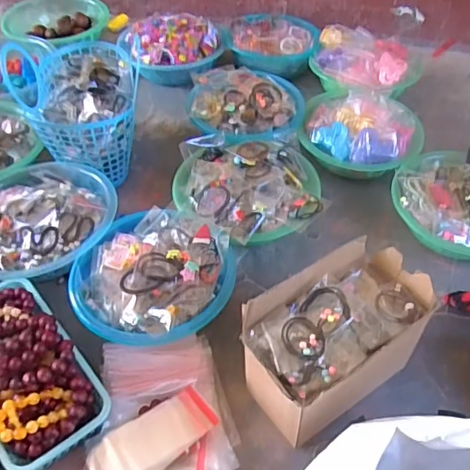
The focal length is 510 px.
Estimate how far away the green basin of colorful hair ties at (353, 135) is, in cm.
97.3
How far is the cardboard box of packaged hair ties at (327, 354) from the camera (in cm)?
63.9
